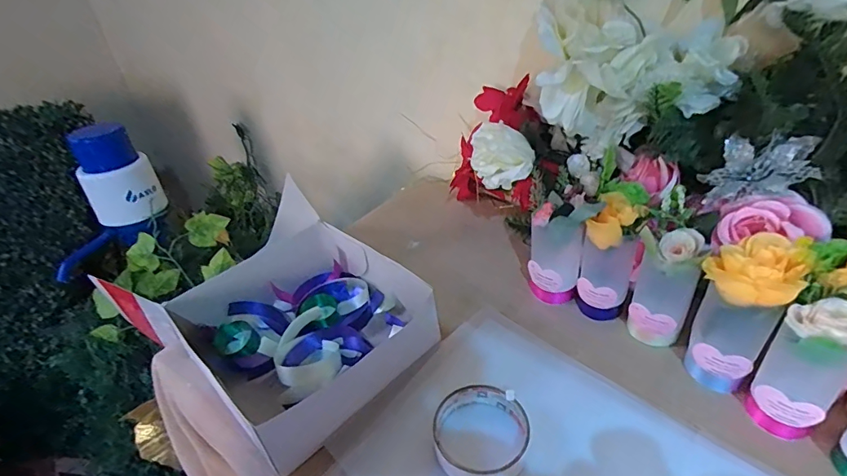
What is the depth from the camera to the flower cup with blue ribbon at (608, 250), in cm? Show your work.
Edges: (624, 181), (593, 319)
Real size across the view ≈ 15.0 cm
Apparent size = √((624 - 593)² + (319 - 181)²) = 141 px
Focal length ≈ 450 px
Depth = focal length × real size / apparent size = 450 × 15.0 / 141 = 47.9 cm
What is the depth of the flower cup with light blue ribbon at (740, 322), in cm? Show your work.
Edges: (805, 237), (708, 388)
Real size across the view ≈ 15.8 cm
Apparent size = √((805 - 708)² + (388 - 237)²) = 179 px
Depth = focal length × real size / apparent size = 450 × 15.8 / 179 = 39.7 cm
